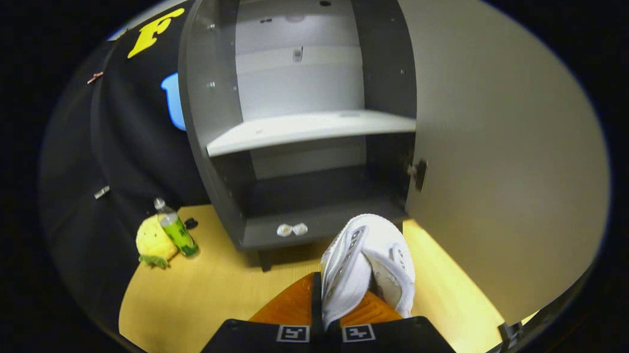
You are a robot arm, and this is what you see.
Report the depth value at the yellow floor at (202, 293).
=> Around 0.316 metres.
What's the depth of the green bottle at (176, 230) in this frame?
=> Around 0.396 metres.
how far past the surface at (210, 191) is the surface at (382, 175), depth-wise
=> Around 0.208 metres.
